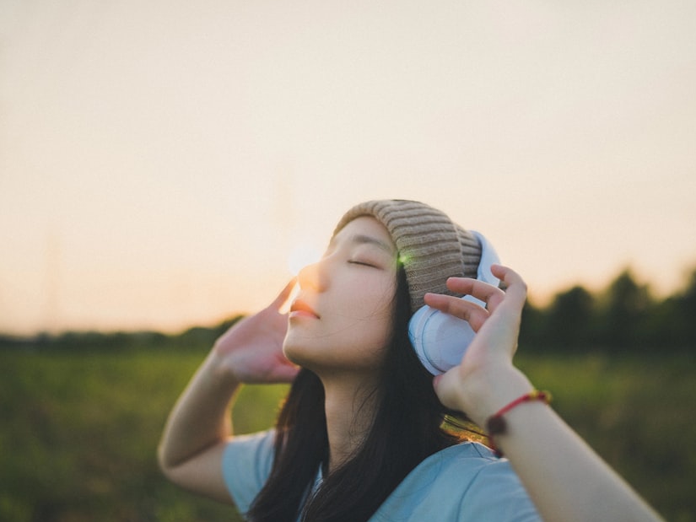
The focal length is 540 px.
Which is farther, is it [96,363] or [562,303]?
[562,303]

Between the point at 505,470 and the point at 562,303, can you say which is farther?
the point at 562,303

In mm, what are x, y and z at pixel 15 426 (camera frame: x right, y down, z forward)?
(-4483, 2233, 7393)

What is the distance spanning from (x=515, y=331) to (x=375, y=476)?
2.31 ft

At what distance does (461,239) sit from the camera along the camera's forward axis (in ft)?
6.84

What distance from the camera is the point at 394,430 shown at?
1.90m

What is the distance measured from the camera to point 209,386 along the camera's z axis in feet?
8.15

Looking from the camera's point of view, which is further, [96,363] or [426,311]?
[96,363]

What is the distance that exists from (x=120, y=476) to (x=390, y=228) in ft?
18.2

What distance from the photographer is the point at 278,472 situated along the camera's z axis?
2217 mm

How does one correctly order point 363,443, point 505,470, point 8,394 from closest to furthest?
1. point 505,470
2. point 363,443
3. point 8,394

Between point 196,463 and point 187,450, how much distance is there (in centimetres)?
7

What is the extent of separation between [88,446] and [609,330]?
34.6 m

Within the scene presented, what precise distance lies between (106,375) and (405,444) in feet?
36.3

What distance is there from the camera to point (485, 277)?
188cm

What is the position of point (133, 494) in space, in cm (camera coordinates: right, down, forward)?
(-225, 246, 575)

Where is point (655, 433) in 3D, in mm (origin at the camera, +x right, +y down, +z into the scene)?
(4380, 2449, 7696)

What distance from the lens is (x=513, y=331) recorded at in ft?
4.67

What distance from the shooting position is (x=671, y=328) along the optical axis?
33.6 metres

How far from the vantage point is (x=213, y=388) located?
249 cm

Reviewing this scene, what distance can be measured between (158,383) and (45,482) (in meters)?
5.23

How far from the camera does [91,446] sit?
6.93m

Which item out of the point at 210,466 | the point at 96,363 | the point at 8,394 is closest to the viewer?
the point at 210,466
